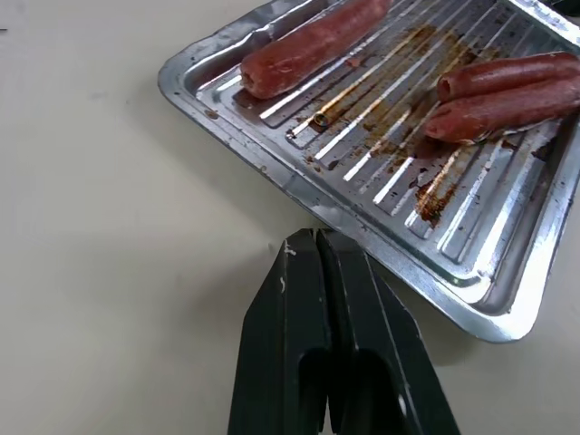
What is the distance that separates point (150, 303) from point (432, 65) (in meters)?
0.171

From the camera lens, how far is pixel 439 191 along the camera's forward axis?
0.457 feet

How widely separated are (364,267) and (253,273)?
4.5cm

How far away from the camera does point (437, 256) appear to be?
0.122m

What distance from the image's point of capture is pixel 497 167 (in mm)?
152

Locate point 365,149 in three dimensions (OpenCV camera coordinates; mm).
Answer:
(30, -27, 143)

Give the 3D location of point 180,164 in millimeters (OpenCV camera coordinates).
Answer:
(-37, -19, 123)

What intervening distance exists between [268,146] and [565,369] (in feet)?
0.399

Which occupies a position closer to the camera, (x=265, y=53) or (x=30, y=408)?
(x=30, y=408)

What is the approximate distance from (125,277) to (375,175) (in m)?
0.094

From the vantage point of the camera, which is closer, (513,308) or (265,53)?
(513,308)

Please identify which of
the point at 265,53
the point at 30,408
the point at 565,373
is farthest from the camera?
the point at 265,53

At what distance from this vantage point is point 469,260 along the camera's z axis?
124 millimetres

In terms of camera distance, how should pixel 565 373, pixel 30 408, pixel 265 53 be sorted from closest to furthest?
pixel 30 408 < pixel 565 373 < pixel 265 53

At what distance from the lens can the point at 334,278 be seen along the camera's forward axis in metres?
0.071

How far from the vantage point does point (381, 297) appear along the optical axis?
0.066 meters

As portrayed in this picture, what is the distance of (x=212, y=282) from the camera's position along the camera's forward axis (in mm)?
106

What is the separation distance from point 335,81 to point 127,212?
105mm

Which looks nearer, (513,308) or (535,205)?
(513,308)

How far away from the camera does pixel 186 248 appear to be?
0.362 feet

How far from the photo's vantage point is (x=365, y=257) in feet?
0.255

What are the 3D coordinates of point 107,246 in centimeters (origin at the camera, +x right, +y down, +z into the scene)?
(-5.4, 0.8, 10.7)

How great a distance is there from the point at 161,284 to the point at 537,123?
17.8cm
